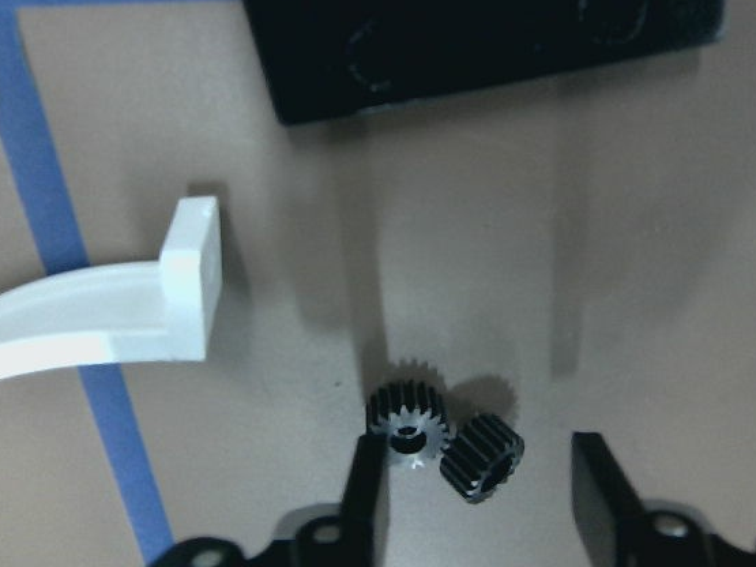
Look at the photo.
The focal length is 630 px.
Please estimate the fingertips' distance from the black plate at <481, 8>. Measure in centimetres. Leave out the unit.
11.0
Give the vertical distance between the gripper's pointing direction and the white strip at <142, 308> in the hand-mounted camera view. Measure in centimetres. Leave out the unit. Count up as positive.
+4.7
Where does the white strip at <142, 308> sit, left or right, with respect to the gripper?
left
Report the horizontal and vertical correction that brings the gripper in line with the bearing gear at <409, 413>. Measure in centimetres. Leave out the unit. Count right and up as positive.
-1.8, +1.4
